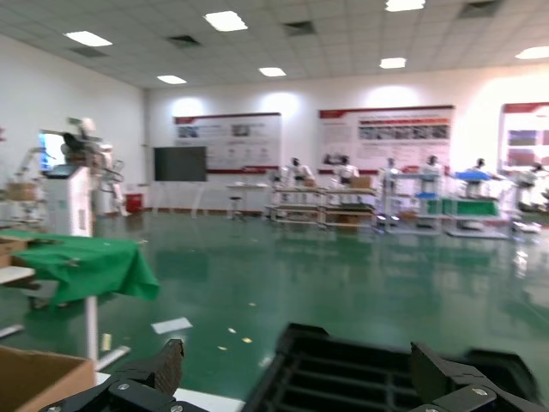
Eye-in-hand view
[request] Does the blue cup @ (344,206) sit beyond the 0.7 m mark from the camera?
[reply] I don't see the blue cup anywhere in the frame.
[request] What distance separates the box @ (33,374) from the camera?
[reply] 0.47 m
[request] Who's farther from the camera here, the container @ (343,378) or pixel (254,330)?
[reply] pixel (254,330)
